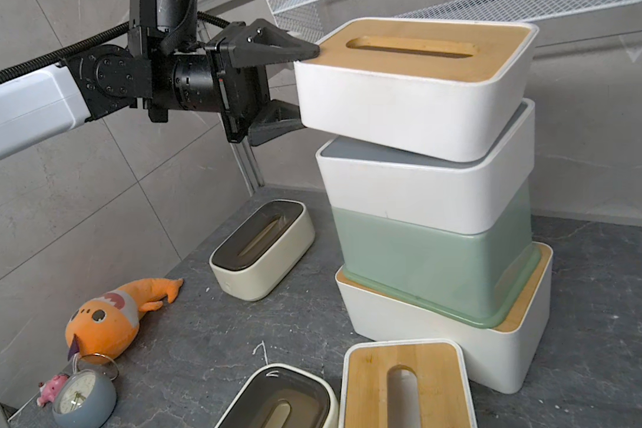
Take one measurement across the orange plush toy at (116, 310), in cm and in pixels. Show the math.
Physical size ≈ 8.3 cm
Edges: (102, 296), (137, 331)
Apparent size = √((137 − 102)² + (331 − 296)²) = 49 px
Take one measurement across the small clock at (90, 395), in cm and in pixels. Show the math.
Physical size ≈ 8.4 cm
Edges: (66, 382), (113, 408)
Apparent size = √((113 − 66)² + (408 − 382)²) = 54 px
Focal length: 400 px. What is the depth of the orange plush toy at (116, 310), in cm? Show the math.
Distance = focal length × physical size / apparent size = 400 × 8.3 / 49 = 67.8 cm
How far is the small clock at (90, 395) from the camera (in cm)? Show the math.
Distance = focal length × physical size / apparent size = 400 × 8.4 / 54 = 62.2 cm
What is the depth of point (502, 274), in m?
0.369
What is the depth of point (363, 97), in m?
0.330
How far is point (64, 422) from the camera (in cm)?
57.4
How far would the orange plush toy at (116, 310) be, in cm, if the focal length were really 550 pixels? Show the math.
Distance = focal length × physical size / apparent size = 550 × 8.3 / 49 = 93.2 cm
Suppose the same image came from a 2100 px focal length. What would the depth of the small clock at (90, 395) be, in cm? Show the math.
Distance = focal length × physical size / apparent size = 2100 × 8.4 / 54 = 326.7 cm
